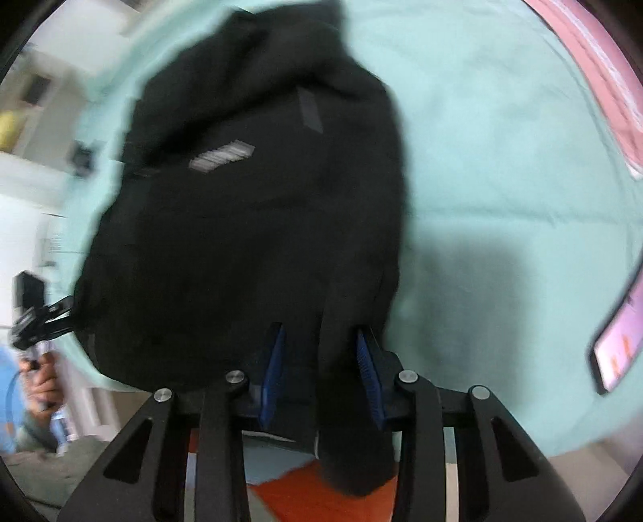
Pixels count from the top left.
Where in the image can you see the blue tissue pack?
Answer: There isn't a blue tissue pack in this view.
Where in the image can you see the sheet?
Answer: column 502, row 200
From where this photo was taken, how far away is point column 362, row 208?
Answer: 169 mm
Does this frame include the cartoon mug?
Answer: No
